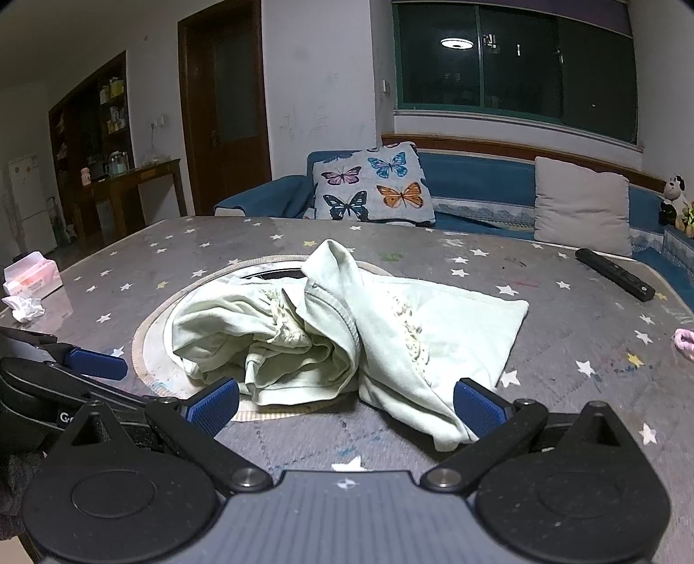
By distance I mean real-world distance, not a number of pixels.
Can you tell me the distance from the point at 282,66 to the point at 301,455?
2.39 m

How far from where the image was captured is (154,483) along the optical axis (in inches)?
1.78

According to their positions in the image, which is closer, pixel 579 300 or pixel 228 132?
pixel 579 300

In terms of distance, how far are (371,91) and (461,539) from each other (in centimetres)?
220.2

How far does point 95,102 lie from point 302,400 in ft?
14.39

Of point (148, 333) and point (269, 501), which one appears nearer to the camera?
point (269, 501)

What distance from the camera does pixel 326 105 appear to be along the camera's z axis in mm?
1973

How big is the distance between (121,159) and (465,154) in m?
2.85

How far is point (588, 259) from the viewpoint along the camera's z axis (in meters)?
0.45

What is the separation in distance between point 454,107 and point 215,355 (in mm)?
2684

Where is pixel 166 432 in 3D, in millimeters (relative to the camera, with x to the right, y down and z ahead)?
(-44, 36, 67)

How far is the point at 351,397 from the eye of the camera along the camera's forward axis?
24.0 centimetres

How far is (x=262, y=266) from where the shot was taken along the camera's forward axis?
48.9 cm

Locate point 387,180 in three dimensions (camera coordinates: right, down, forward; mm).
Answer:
(211, -532, 1675)

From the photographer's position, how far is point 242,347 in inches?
9.41

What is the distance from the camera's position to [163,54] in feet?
6.91

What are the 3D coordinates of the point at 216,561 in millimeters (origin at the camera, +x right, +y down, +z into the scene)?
(-19, 39, 32)

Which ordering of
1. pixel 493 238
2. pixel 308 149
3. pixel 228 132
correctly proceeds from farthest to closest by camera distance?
pixel 228 132, pixel 308 149, pixel 493 238

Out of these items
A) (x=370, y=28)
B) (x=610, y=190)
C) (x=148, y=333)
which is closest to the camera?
(x=148, y=333)

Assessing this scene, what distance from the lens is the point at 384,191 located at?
65.36 inches

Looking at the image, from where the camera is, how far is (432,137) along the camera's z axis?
2.09m

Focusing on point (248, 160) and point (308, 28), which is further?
point (248, 160)

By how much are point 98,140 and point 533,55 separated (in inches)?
176.00
